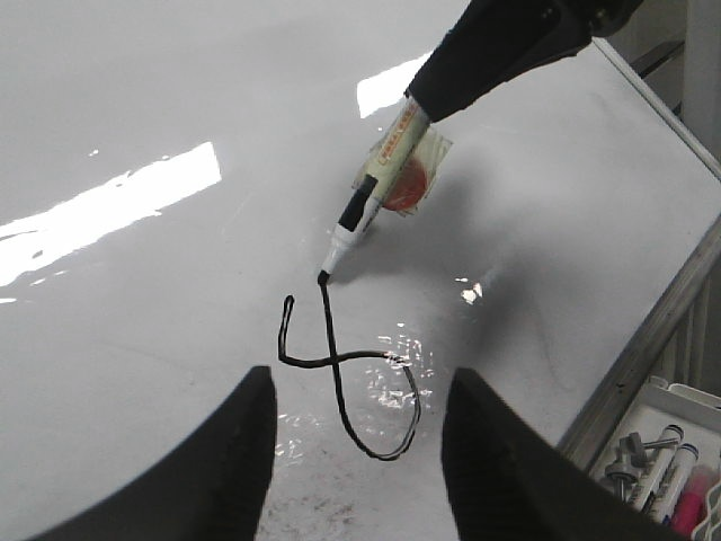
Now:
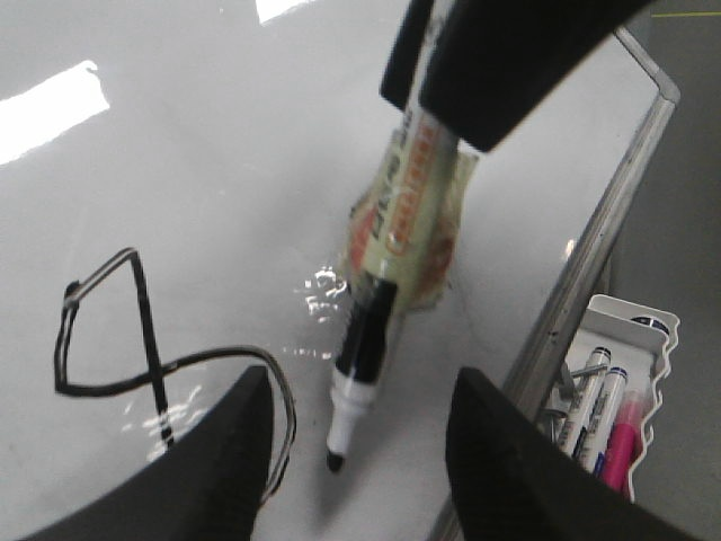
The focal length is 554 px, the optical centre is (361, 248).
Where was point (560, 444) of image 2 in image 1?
[629, 503]
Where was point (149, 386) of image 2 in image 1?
[330, 366]
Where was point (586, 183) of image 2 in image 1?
[656, 269]
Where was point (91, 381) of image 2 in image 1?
[298, 357]
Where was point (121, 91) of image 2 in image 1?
[318, 178]
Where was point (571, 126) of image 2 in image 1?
[645, 222]
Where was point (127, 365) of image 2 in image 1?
[318, 351]
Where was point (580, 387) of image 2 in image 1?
[652, 457]
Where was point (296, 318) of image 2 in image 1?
[422, 339]
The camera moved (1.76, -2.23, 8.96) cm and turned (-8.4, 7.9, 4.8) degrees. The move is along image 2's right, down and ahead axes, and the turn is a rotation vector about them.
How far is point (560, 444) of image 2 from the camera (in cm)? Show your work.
In image 1: (629, 503)
Lens distortion: small
Corrected for the turn = (629, 503) rotated by (8.4, -7.9, -4.8) degrees = (544, 382)
Shift in y = 382 - 444 = -62 px
Pixels from centre = 382 - 248 = 134 px
Depth = (focal length * move down - pixels from centre * move ahead) / shift = (554 * (-2.23) - 134 * 8.96) / (-62) = (-1235.42 - 1200.64) / (-62) = -2436.06 / (-62) = 39.3 cm
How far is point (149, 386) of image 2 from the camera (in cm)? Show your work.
In image 1: (330, 366)
Lens distortion: small
Corrected for the turn = (330, 366) rotated by (8.4, -7.9, -4.8) degrees = (260, 290)
Shift in x = 260 - 149 = 111 px
Pixels from centre = 260 - 361 = -101 px
Depth = (focal length * move right - pixels from centre * move ahead) / shift = (554 * 1.76 - (-101) * 8.96) / 111 = (975.04 - (-904.96)) / 111 = 1880 / 111 = 16.9 cm
